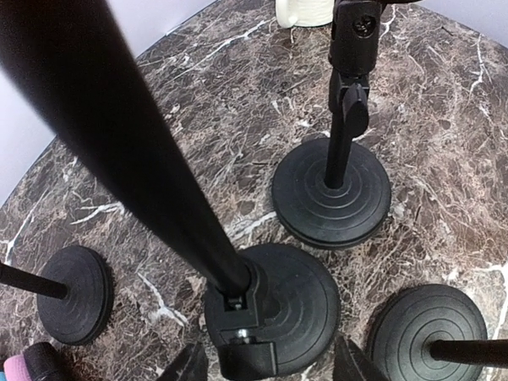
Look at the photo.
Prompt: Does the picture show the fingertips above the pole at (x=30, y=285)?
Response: No.

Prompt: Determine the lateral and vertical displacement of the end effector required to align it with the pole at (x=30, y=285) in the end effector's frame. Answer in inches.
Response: Left: 8.3 in; down: 2.4 in.

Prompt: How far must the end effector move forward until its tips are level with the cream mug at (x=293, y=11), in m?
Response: 0.383 m.

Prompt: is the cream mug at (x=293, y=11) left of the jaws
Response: No.

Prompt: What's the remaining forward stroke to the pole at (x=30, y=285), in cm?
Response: 8.3 cm.

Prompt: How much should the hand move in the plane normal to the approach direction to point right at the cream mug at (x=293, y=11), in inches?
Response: Right: 1.6 in; up: 7.7 in.

